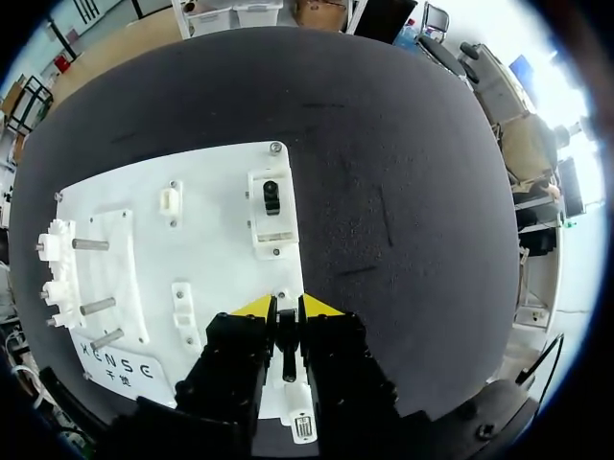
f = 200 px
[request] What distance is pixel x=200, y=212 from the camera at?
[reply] 14.2 centimetres.
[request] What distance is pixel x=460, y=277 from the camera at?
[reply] 17.8 centimetres.
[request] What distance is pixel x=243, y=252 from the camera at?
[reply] 14.2 centimetres.
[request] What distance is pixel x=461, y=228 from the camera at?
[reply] 18.6 centimetres.
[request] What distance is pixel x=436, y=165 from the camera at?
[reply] 19.0 centimetres.
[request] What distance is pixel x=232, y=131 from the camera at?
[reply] 16.2 centimetres.
